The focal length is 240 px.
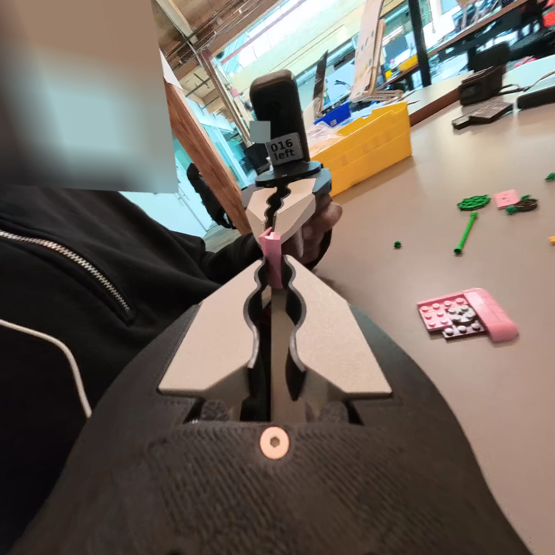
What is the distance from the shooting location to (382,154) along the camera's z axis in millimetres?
511

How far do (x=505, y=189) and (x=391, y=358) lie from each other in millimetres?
328

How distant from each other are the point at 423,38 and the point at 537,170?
1554mm

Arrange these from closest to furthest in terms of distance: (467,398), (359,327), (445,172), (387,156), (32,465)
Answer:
(359,327) < (32,465) < (467,398) < (445,172) < (387,156)

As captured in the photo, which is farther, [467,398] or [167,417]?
[467,398]

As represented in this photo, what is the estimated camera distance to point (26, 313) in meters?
0.14

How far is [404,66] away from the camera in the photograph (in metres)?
3.48

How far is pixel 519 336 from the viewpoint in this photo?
0.500 feet

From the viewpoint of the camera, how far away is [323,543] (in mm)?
38

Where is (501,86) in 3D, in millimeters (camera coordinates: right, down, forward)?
(505, -432, 543)

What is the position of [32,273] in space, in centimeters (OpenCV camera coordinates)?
(-16.0, -0.3, 15.4)

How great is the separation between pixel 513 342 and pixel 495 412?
0.05 metres

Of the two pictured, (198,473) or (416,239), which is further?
(416,239)

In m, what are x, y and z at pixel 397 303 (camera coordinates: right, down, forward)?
(0.111, 0.024, 0.222)

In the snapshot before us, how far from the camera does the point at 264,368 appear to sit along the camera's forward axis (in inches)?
9.54

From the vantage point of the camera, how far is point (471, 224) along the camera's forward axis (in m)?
0.25

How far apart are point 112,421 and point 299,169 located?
0.814 ft

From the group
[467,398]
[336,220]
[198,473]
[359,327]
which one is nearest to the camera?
[198,473]

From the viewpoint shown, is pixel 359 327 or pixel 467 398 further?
pixel 467 398

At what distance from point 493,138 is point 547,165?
0.531 ft

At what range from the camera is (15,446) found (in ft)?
0.37

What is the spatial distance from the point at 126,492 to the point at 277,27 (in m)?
7.11

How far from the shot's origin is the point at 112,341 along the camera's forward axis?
169 mm
